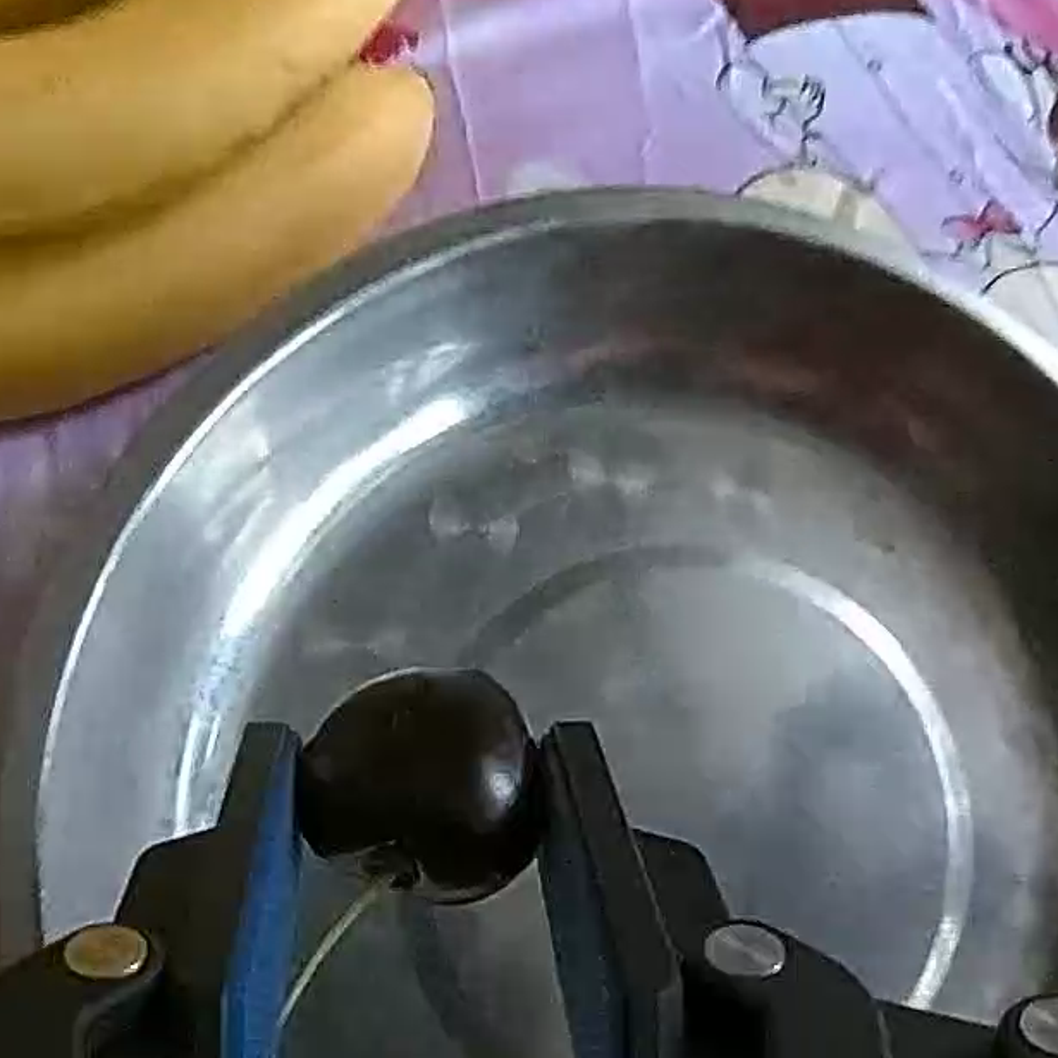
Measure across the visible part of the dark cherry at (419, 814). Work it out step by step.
Actual span ≈ 2.7 cm
Edges: (417, 897), (425, 670)
Span in pixels = √((425 - 417)² + (897 - 670)²) = 227 px
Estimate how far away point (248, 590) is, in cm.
18.2
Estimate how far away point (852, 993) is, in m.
0.072
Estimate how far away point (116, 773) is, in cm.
15.5
